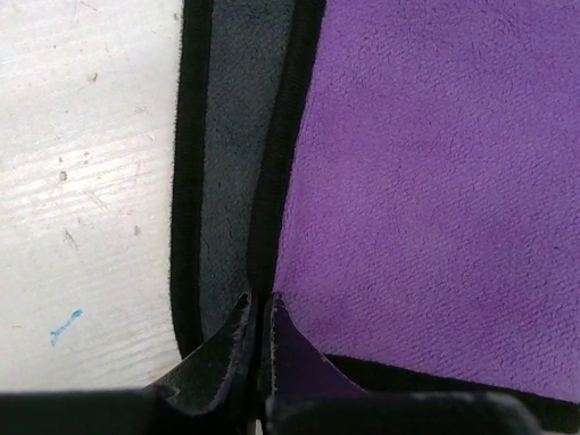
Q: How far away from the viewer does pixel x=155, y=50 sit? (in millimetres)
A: The camera is 157 mm from pixel x=155, y=50.
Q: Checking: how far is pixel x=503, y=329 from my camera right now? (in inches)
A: It's 6.1 in away.
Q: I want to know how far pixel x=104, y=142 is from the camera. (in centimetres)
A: About 15.6 cm.
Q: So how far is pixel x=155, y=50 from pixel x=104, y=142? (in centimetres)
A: Close to 3.7 cm.
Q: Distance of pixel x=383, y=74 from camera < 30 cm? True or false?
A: True
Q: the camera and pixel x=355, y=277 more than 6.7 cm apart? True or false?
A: True
